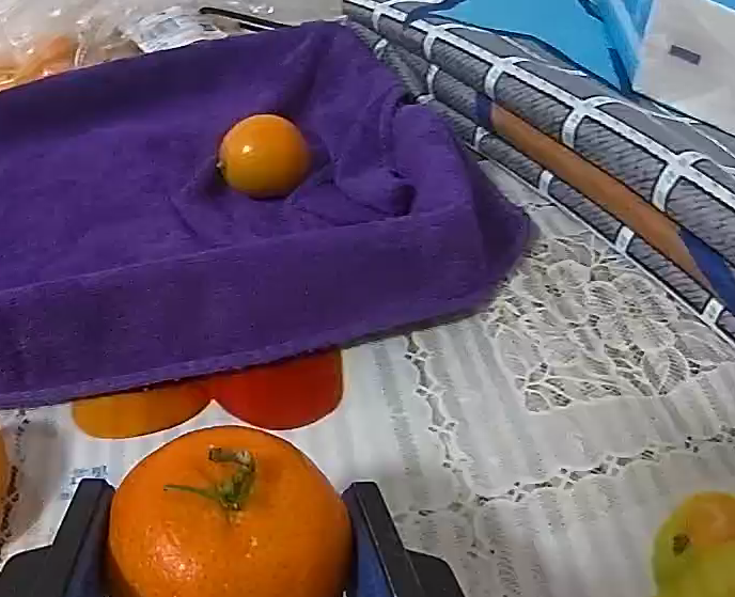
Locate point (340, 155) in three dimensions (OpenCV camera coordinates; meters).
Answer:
(-0.010, -0.057, 0.259)

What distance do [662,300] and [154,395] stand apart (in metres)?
0.168

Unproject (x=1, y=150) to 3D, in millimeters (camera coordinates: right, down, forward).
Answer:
(-199, -86, 318)

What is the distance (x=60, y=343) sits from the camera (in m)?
0.174

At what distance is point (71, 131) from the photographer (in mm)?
324

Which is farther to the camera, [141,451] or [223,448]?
[141,451]

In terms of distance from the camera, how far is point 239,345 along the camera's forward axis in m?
0.187

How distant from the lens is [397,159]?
23.9 centimetres

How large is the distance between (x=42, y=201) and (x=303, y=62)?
146 mm

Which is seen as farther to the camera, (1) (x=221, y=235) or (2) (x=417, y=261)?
(1) (x=221, y=235)

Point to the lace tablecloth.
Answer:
(536, 460)

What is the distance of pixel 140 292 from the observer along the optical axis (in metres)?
0.174

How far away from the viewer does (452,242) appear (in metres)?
0.189

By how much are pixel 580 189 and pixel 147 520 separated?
19.4 cm

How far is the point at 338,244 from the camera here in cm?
18.1

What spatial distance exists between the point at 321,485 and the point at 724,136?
0.259 meters

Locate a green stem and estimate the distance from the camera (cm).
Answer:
(231, 485), 9.6 cm

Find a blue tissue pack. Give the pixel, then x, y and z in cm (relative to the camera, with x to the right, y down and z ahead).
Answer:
(697, 33), at (14.8, -11.3, 24.3)

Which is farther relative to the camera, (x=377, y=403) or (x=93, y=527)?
(x=377, y=403)

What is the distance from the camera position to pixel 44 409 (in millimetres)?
183
